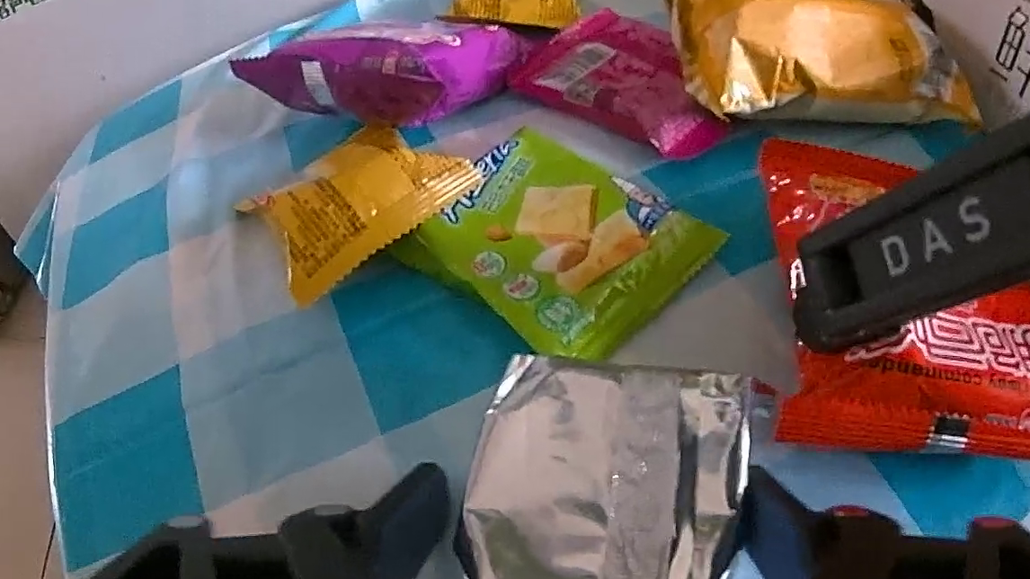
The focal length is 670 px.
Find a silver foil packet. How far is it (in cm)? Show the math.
Position in the image: (600, 481)
Endpoints: (464, 502), (735, 527)
Size in the image = sqrt((735 - 464)^2 + (527 - 502)^2) = 272 px
Physical size: about 5.2 cm
Depth = focal length * physical size / size in the image = 670 * 5.2 / 272 = 12.8 cm
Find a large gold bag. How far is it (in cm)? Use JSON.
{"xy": [816, 48], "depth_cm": 21.2}
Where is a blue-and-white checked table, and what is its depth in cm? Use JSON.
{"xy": [259, 364], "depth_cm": 18.4}
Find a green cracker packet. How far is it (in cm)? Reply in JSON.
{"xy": [563, 247], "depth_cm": 19.1}
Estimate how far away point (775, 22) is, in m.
0.21
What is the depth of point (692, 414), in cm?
13.3
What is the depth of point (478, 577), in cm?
11.5
